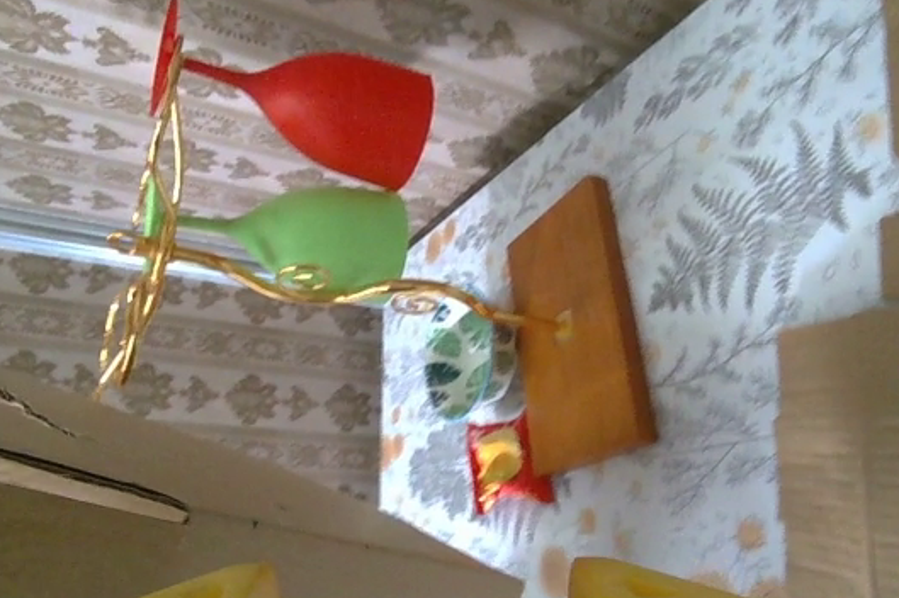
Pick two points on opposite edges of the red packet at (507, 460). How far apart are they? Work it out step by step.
Physical size: about 6.2 cm
Edge pixels: (501, 424), (513, 496)
Apparent size = sqrt((513 - 501)^2 + (496 - 424)^2) = 73 px
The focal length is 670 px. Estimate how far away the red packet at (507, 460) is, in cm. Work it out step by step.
Depth = focal length * physical size / apparent size = 670 * 6.2 / 73 = 56.9 cm
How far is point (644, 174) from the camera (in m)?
0.483
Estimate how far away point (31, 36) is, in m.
0.513
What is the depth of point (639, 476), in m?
0.451
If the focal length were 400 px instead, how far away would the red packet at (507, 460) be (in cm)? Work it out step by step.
Depth = focal length * physical size / apparent size = 400 * 6.2 / 73 = 34.0 cm
